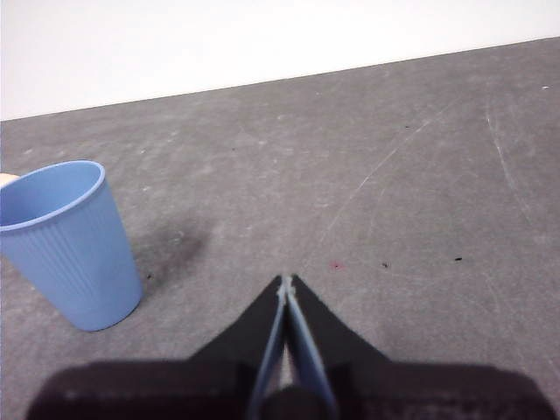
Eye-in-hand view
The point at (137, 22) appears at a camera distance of 691 mm.
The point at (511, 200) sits 326 mm from the camera.
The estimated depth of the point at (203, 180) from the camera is 454 mm.
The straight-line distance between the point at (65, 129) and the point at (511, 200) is 701 mm.
